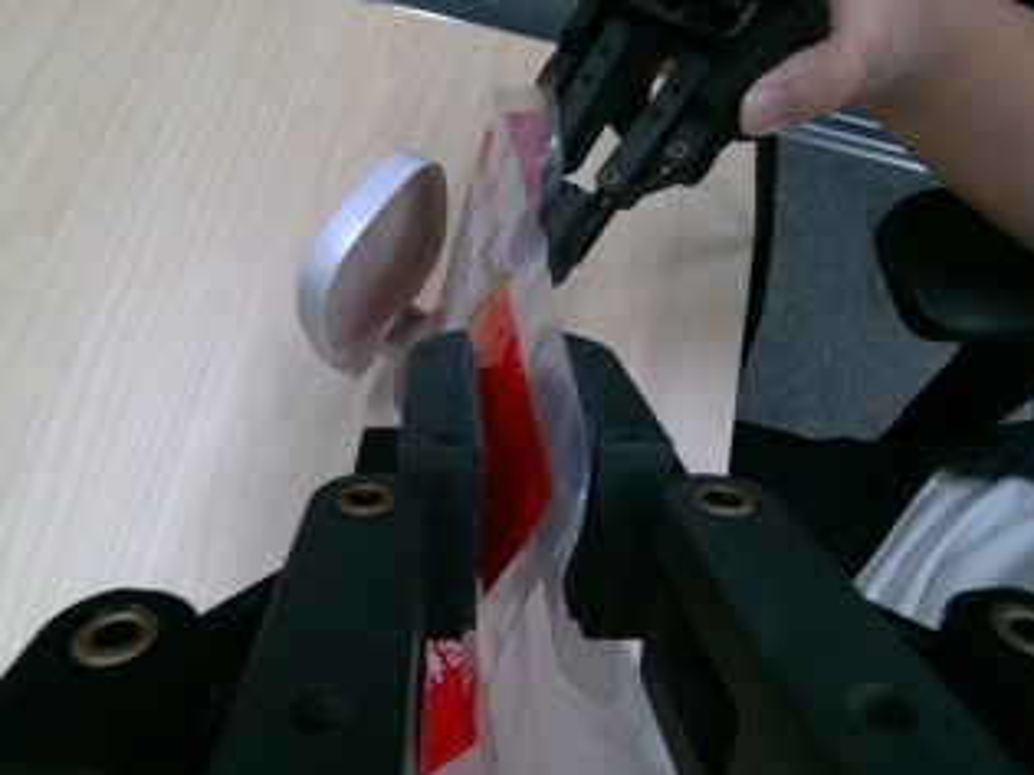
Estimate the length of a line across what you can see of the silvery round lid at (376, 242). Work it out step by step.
True size: about 8.0 cm
Endpoints: (337, 367), (406, 151)
Size in the image = sqrt((406 - 337)^2 + (367 - 151)^2) = 227 px
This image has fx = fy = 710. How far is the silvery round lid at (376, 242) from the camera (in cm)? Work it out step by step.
Depth = focal length * true size / size in the image = 710 * 8.0 / 227 = 25.0 cm
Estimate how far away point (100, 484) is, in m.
0.368
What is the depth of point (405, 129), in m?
0.456
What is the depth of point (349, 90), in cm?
46.4
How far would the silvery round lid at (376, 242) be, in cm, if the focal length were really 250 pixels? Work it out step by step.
Depth = focal length * true size / size in the image = 250 * 8.0 / 227 = 8.8 cm
